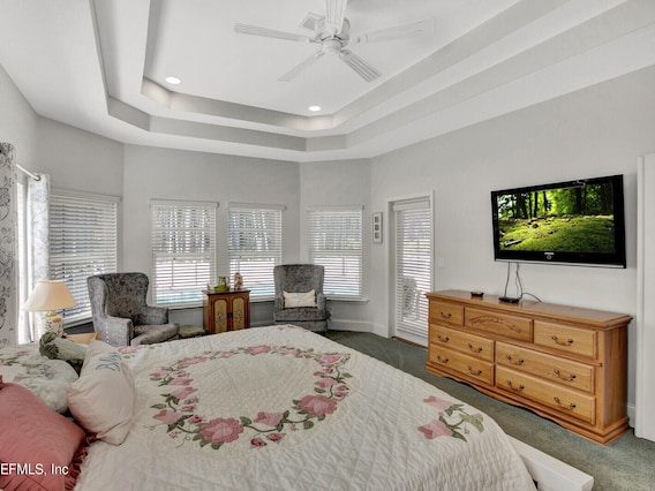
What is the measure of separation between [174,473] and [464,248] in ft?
12.1

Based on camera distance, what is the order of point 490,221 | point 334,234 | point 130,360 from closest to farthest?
point 130,360 → point 490,221 → point 334,234

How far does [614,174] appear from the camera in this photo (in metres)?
2.95

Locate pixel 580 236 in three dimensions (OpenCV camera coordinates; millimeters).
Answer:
(2068, -71, 3049)

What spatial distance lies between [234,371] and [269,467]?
0.87 m

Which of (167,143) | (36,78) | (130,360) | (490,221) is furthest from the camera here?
(167,143)

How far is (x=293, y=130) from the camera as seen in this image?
4.65 m

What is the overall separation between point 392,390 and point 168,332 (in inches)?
114

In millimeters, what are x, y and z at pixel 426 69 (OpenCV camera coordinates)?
(860, -1543, 3212)

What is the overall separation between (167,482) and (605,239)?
3.30 meters

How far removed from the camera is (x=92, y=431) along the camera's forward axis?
135cm

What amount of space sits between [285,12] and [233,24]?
17.0 inches

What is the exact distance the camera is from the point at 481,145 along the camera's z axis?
12.9 ft

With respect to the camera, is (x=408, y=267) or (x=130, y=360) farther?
(x=408, y=267)

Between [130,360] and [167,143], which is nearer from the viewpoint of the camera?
[130,360]

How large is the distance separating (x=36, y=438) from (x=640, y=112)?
400cm

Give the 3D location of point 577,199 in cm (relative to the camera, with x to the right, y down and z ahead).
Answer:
(205, -37, 306)

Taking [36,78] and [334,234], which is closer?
[36,78]

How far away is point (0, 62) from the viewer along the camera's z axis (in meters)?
2.54

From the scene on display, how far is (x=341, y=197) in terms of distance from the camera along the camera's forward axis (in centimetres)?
558

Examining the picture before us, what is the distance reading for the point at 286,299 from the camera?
200 inches

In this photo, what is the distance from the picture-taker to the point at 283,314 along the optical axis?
15.9 ft

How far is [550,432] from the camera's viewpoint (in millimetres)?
2729
